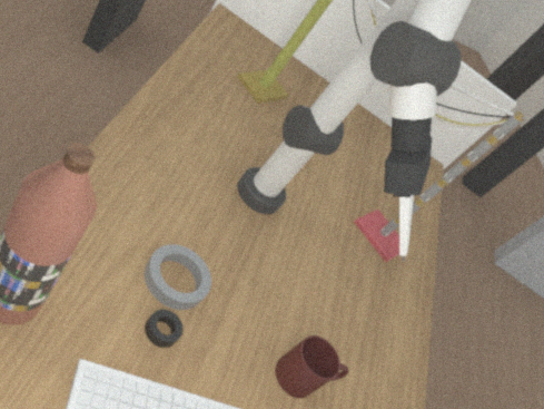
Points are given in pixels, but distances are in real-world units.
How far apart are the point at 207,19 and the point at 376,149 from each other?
1.834 ft

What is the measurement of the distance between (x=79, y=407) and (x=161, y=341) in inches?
6.47

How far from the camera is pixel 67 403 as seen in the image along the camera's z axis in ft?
2.526

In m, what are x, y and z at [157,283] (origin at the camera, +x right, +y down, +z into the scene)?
(-0.182, 0.125, 0.945)

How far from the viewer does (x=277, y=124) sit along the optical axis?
1.452 meters

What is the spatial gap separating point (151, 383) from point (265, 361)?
222 millimetres

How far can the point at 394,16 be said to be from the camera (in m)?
0.951

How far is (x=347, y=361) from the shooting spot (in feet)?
3.618

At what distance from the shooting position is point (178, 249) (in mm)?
1013

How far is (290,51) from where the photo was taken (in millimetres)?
1421

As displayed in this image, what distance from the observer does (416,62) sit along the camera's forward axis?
752 mm

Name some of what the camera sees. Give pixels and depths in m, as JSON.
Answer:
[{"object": "mug", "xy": [317, 360], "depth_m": 1.020}, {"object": "bottle", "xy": [39, 237], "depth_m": 0.664}]

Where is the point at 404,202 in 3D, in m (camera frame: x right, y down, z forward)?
(0.182, -0.003, 0.847)

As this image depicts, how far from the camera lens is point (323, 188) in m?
1.391
